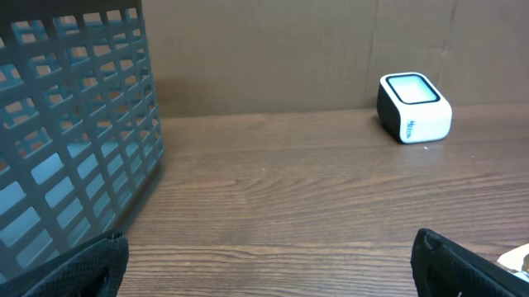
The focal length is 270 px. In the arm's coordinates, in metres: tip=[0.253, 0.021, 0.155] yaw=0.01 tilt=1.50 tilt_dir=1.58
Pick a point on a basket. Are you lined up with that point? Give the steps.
Basket: pixel (81, 144)
Where the gripper would land if it went straight down: below the picture
Offset right in the picture ≈ -0.171 m
Offset up in the picture ≈ 0.149 m
Picture right, in the arm's axes = (cos(yaw), sin(yaw)) = (cos(0.01), sin(0.01)) = (1.000, 0.010)
Picture up, in the arm's axes = (-sin(yaw), cos(yaw)) = (-0.010, 1.000)
Move = offset right × picture right + offset up × picture up = -0.171 × (1.000, 0.010) + 0.149 × (-0.010, 1.000) = (-0.172, 0.147) m
Target = tip + move = (0.253, 0.021) + (-0.172, 0.147) = (0.081, 0.168) m
Distance to move = √((-0.172)² + 0.147²) = 0.226 m
Lined up (within 0.02 m)? 0.226 ≥ 0.02, so no
